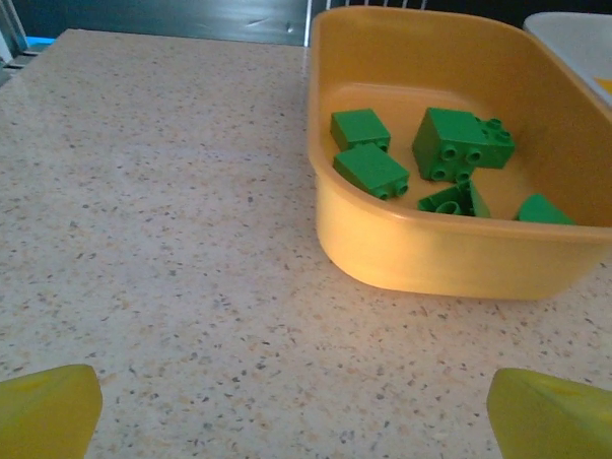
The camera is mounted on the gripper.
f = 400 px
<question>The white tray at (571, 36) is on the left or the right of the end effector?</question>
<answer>Right.</answer>
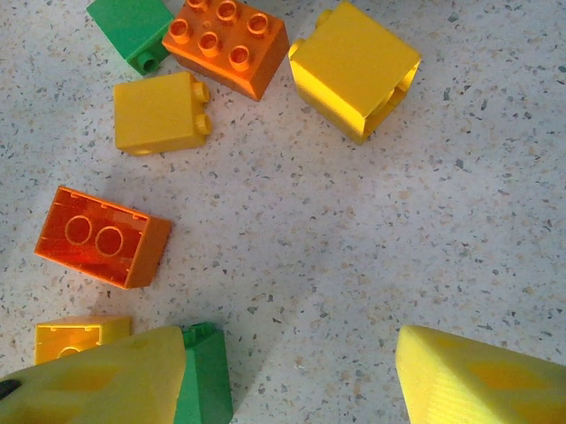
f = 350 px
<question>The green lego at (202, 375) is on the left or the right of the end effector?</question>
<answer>Left.</answer>
